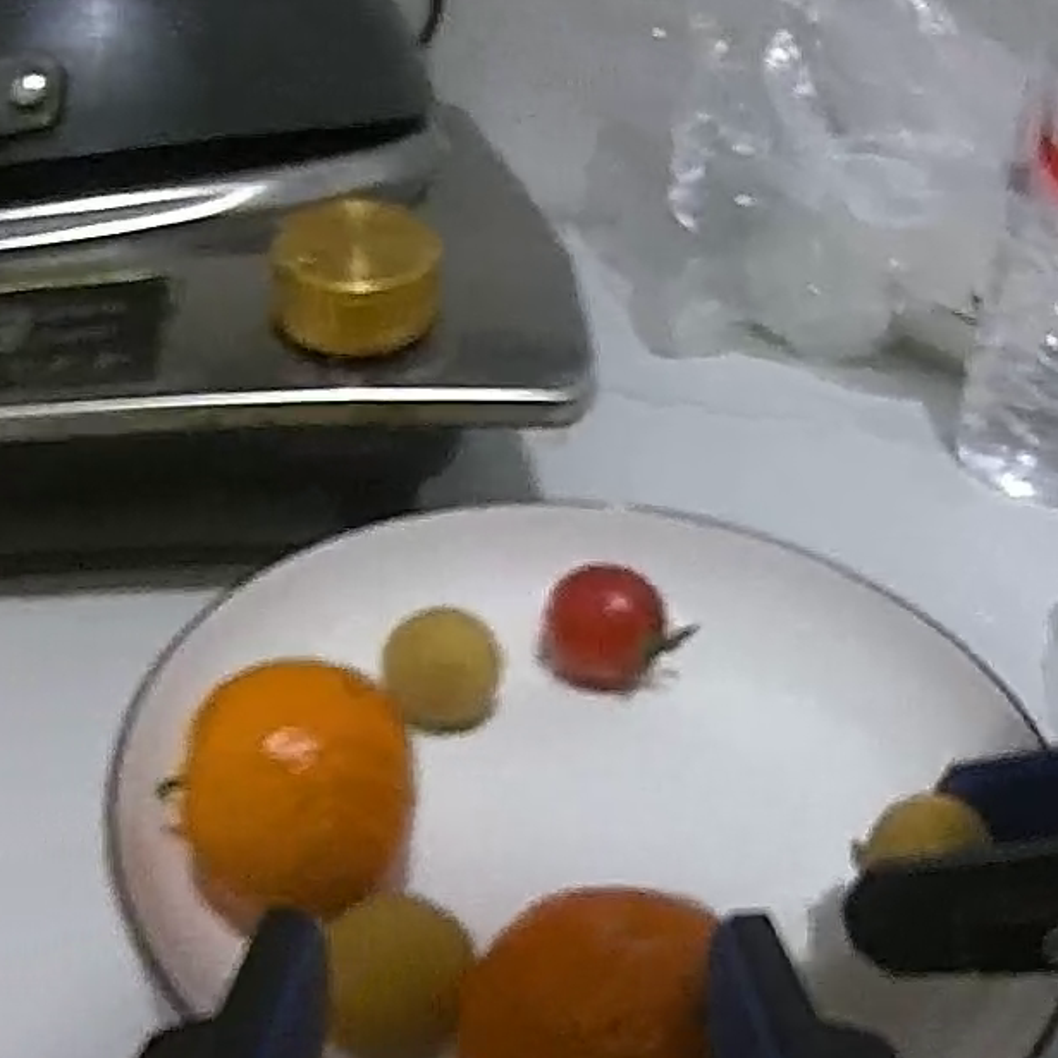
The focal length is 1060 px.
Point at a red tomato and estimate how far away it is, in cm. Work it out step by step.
Location: (604, 627)
Edges: (557, 673), (650, 584)
Size in pixels = √((650 - 557)² + (673 - 584)²) = 129 px
Physical size ≈ 2.8 cm
Distance from the camera = focal length · physical size / size in pixels = 1060 · 2.8 / 129 = 23.0 cm
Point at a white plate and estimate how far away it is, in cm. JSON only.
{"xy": [730, 781], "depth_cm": 21.7}
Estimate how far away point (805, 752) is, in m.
0.224
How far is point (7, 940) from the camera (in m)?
0.178
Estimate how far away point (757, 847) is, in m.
0.203
